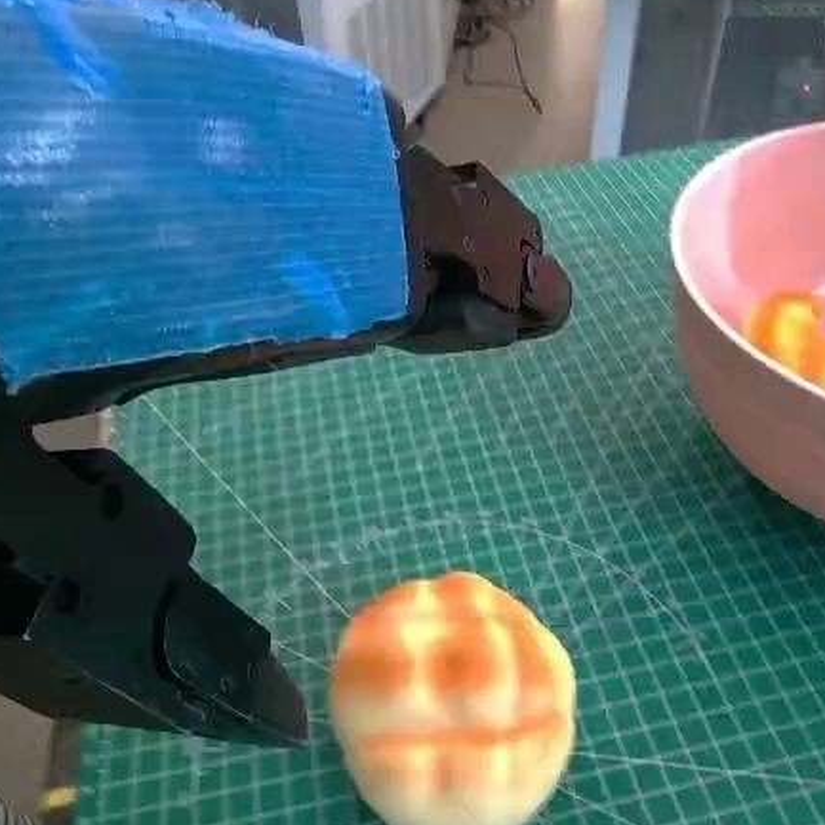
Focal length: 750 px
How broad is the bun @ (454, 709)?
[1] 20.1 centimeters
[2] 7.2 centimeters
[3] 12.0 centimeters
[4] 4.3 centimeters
2
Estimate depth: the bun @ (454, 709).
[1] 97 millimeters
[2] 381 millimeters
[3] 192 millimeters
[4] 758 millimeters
3
